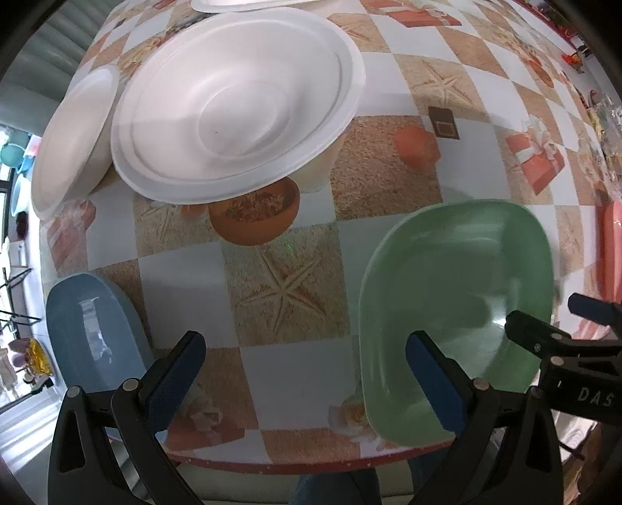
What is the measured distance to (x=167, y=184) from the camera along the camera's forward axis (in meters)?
0.092

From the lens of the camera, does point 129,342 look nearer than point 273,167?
No

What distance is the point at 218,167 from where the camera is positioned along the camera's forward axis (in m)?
0.125

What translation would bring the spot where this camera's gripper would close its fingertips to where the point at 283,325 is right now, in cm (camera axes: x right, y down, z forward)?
(-1.3, -0.1, 0.0)

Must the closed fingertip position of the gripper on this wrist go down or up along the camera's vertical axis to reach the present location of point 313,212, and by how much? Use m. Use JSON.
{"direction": "up", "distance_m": 0.063}

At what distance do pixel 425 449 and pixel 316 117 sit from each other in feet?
0.829

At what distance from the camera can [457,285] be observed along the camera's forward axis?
0.409ft

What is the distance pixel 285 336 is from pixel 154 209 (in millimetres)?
114

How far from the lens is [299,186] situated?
0.125 metres

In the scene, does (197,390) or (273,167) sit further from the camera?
(197,390)

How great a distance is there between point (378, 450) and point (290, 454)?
6.6 centimetres

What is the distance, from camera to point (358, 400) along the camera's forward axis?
0.133 m

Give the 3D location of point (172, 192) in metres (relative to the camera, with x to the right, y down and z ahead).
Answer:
(-0.060, -0.032, 0.092)

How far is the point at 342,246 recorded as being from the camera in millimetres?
127

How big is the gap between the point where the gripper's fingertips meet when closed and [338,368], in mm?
32

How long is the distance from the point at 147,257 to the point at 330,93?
151 millimetres

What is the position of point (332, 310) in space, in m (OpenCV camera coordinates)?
(0.013, 0.025, 0.129)

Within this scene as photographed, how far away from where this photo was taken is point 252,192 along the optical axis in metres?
0.126

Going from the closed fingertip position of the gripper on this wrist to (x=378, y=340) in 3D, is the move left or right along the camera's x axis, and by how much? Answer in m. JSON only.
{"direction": "right", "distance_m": 0.040}

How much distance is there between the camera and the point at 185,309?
13.2 centimetres

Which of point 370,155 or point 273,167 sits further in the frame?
point 370,155

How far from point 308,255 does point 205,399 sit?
12.1 centimetres

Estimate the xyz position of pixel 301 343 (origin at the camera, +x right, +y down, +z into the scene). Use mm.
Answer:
(-3, 45, 131)

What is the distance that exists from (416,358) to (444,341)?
0.052 m

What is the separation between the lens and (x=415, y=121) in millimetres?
120
